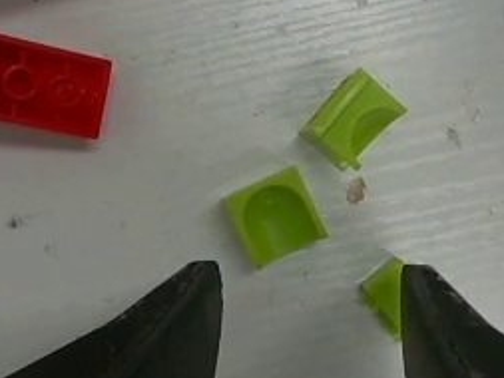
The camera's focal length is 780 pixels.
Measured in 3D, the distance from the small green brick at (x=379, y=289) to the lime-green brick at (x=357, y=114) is four centimetres.
